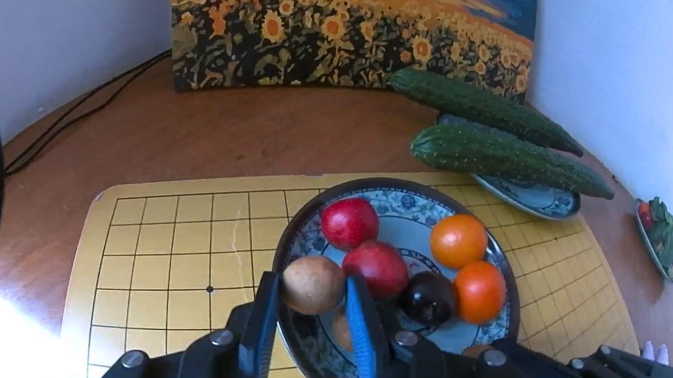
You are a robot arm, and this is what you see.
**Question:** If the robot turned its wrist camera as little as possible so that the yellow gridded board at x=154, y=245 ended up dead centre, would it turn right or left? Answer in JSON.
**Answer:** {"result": "left"}

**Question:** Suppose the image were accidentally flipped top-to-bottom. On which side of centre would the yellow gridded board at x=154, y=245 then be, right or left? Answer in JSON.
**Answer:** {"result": "left"}

